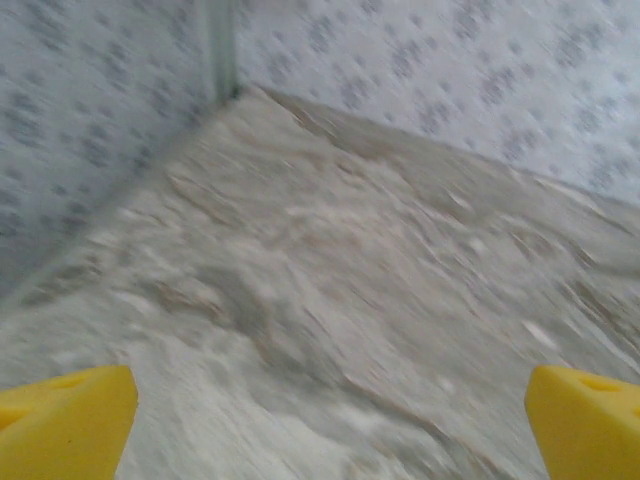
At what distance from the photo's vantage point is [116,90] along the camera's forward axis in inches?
16.48

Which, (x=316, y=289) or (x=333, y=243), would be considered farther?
(x=333, y=243)

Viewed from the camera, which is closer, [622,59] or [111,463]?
[111,463]

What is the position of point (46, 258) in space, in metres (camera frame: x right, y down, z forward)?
(-0.287, 0.018, 0.400)

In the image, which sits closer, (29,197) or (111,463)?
(111,463)

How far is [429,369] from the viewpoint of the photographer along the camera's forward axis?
334mm

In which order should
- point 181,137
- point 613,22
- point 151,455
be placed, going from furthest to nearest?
point 181,137, point 613,22, point 151,455

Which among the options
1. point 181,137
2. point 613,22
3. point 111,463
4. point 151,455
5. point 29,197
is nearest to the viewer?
point 111,463

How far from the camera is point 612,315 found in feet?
1.287

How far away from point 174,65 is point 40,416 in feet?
1.687

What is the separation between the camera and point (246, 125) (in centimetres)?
52.7

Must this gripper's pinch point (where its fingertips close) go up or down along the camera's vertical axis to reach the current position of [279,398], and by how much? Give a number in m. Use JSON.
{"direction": "down", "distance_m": 0.088}

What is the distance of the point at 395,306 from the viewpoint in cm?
37.0

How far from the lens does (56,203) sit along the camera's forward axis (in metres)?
0.394

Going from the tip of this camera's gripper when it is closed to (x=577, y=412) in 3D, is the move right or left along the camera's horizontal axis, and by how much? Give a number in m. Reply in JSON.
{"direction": "right", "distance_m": 0.048}

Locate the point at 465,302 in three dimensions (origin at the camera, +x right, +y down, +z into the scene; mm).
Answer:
(137, 60, 382)

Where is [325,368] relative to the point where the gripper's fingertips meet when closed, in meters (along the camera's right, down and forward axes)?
(-0.001, 0.071, 0.231)

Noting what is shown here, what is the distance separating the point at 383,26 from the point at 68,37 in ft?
1.108

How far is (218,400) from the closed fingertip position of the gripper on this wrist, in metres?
0.238

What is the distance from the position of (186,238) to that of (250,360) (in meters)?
0.146

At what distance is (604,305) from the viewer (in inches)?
15.73

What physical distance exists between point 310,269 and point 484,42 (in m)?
0.331

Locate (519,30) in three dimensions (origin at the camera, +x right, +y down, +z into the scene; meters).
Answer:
(0.215, -0.233, 0.430)

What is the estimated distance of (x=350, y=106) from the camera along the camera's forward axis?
562mm

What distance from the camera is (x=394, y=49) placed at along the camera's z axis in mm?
490

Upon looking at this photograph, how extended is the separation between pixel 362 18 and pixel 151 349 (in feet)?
1.440

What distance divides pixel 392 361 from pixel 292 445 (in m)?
0.106
